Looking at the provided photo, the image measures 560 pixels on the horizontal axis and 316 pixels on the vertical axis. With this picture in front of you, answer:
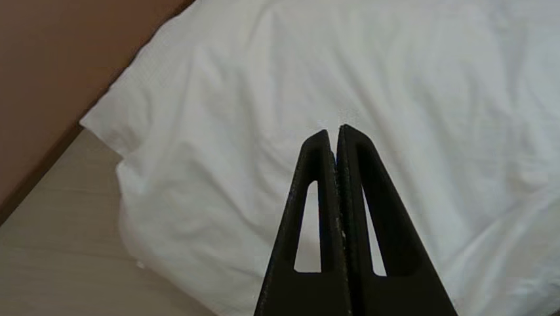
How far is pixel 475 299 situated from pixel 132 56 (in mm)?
1667

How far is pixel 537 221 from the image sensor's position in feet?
1.246

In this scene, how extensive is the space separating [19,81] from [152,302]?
770 millimetres

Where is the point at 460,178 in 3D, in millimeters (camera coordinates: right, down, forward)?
(196, 22, 455)

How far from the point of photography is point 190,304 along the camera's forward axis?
0.923 meters

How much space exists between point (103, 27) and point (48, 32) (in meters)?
0.268

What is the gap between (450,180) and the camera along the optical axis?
0.457 metres

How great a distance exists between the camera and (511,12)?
19.88 inches

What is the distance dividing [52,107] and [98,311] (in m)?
0.720

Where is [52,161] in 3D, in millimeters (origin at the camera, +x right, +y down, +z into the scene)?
(-689, 11, 1333)

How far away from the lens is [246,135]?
0.513 m

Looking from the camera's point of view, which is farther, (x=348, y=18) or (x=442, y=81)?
(x=348, y=18)

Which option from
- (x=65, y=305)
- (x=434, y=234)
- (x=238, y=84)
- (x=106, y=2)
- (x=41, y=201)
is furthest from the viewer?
(x=106, y=2)

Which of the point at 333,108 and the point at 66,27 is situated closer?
the point at 333,108

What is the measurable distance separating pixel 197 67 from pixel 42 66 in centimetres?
101.7

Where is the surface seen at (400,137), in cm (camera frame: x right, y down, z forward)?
(13.2, -2.3, 46.1)

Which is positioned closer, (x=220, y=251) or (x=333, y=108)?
(x=333, y=108)

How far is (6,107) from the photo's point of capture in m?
1.210

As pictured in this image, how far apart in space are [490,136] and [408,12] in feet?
0.609

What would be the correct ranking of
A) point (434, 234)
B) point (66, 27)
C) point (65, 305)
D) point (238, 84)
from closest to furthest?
point (434, 234)
point (238, 84)
point (65, 305)
point (66, 27)

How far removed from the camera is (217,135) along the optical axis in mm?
520

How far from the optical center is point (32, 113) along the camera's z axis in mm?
1298

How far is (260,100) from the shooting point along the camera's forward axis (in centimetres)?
50.8
